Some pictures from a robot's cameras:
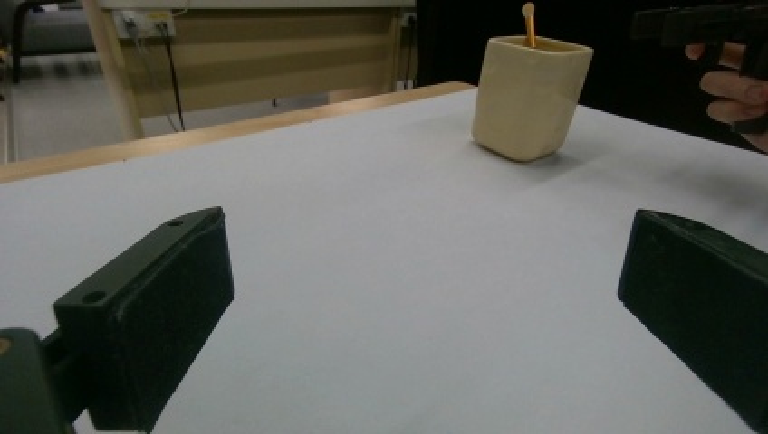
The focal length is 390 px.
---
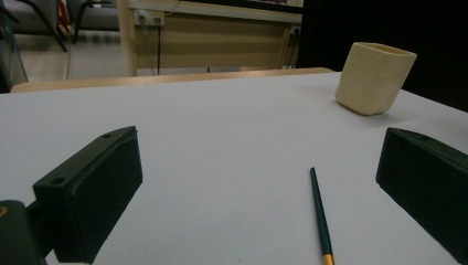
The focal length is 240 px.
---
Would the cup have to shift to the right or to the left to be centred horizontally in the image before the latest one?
left

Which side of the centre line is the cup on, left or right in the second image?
right

